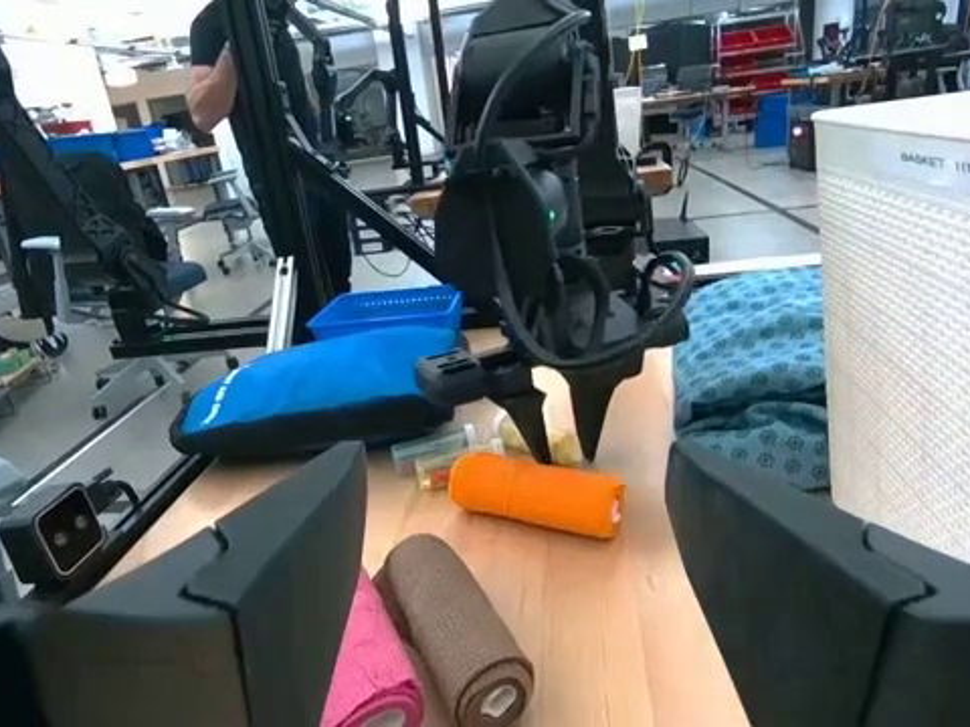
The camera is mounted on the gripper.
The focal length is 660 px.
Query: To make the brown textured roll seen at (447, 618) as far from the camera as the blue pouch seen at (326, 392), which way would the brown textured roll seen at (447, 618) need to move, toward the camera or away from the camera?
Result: away from the camera
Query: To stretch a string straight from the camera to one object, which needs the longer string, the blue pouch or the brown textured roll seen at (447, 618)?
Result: the blue pouch
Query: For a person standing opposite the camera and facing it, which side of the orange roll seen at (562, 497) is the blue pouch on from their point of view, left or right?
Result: right
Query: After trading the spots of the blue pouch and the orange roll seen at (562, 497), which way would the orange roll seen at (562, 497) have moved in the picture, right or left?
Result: left
